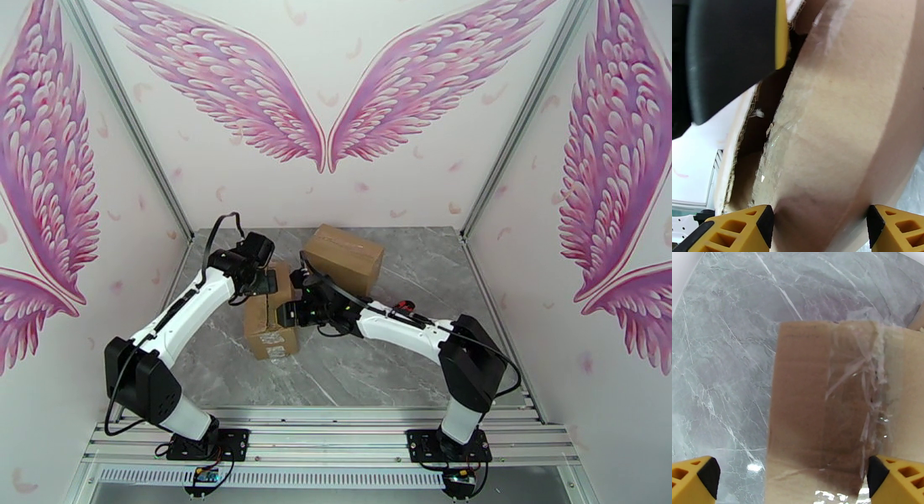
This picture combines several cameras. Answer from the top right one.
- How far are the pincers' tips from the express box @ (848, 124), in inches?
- Approx. 2.1 inches.
